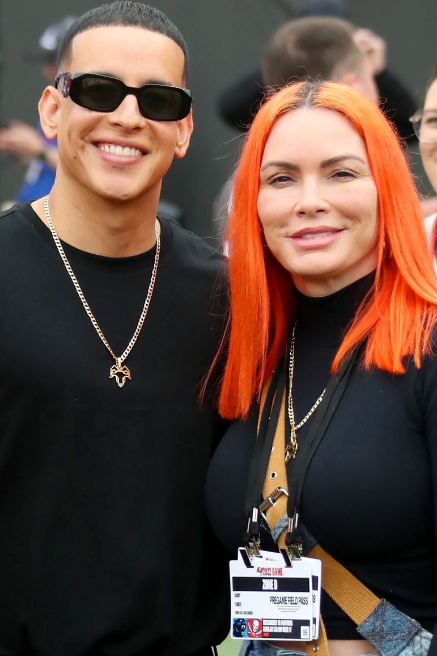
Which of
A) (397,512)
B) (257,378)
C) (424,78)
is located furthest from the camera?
(424,78)

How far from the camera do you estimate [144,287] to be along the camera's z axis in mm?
2807

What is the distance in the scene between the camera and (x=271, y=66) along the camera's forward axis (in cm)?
441

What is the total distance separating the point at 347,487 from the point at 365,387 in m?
0.24

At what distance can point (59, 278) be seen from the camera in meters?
2.72

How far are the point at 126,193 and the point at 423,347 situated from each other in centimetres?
97

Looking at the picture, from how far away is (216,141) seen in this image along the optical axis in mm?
6164

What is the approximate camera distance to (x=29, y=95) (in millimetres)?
6512

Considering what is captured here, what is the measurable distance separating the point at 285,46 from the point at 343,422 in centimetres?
254

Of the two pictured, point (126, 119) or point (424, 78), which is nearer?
point (126, 119)

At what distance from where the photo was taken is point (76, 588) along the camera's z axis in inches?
101

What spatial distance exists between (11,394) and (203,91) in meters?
3.96

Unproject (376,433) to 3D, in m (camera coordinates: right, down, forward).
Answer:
(0.36, 0.24, 2.27)

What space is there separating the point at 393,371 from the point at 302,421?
0.96 feet

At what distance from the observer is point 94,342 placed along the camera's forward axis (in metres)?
2.68

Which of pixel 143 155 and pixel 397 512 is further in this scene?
pixel 143 155

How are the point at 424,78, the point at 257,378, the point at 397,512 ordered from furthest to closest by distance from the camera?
the point at 424,78, the point at 257,378, the point at 397,512

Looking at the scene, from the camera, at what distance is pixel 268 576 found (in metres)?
2.38

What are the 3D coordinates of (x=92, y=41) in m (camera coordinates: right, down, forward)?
(-0.35, -0.80, 2.75)

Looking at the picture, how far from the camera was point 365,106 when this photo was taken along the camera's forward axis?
2.51 m

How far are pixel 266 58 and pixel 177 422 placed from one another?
7.64 feet

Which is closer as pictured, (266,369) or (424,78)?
(266,369)

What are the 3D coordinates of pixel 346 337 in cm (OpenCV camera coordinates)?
(31, 2, 244)
